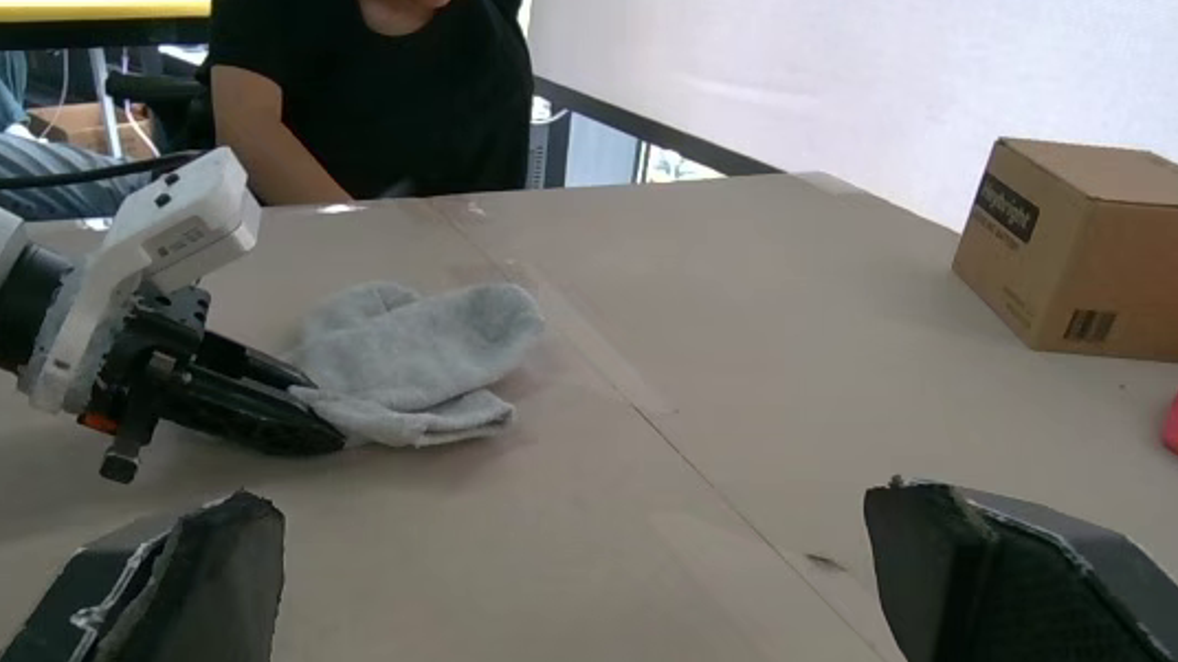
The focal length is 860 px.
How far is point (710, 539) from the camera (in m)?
0.325
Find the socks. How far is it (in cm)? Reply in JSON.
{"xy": [414, 355], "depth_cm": 42.5}
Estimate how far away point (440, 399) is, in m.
0.393
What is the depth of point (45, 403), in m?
0.297
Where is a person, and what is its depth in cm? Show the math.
Pixel: (379, 45)
Opposite edges: (209, 49), (528, 49)
Apparent size = 528 − 209 = 319 px
Real size ≈ 32.7 cm
Distance from the camera = focal length × real size ÷ apparent size = 860 × 32.7 ÷ 319 = 88.2 cm
